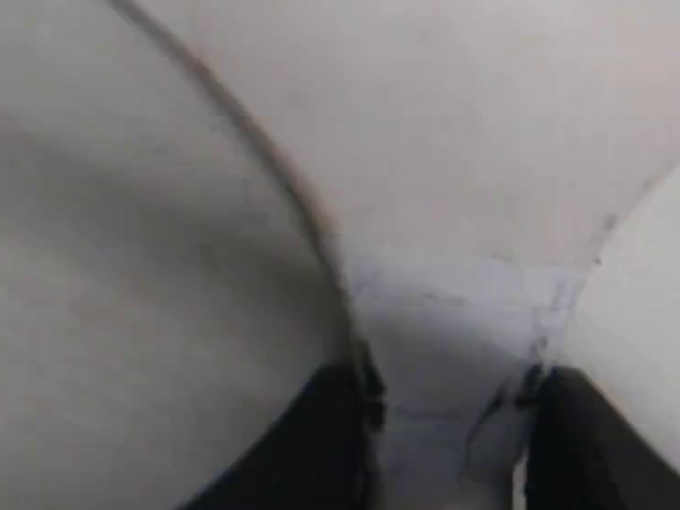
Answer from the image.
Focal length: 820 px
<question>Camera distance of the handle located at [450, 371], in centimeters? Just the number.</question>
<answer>10.6</answer>
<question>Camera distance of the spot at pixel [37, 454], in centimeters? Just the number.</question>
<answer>12.0</answer>
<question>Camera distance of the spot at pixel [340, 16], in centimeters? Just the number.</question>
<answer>10.2</answer>
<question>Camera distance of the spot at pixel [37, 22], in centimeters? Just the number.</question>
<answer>10.7</answer>
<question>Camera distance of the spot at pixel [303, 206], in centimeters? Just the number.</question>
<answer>11.1</answer>
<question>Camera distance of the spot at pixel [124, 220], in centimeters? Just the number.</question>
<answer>11.3</answer>
